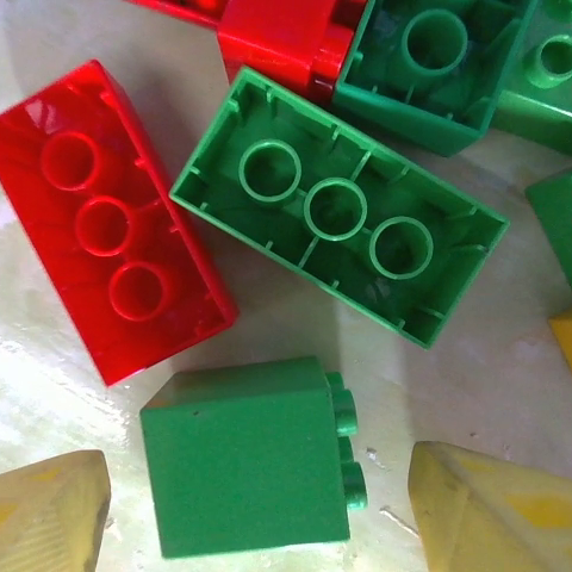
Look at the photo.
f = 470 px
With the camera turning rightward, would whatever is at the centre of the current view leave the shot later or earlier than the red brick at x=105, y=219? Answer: later
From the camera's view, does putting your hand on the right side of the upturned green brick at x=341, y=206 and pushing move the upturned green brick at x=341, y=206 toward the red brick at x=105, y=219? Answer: yes
